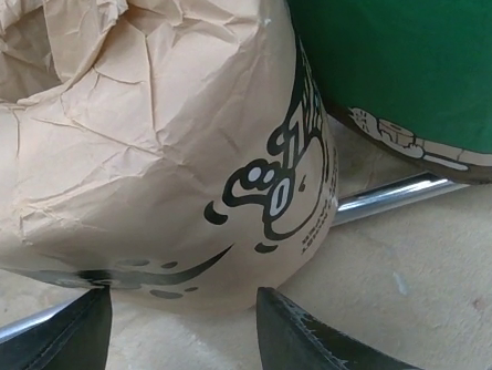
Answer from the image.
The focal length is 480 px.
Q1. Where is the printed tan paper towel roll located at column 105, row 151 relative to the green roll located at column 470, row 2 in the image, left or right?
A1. left

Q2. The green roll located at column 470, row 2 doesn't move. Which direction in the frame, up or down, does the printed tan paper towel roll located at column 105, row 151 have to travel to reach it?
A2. up

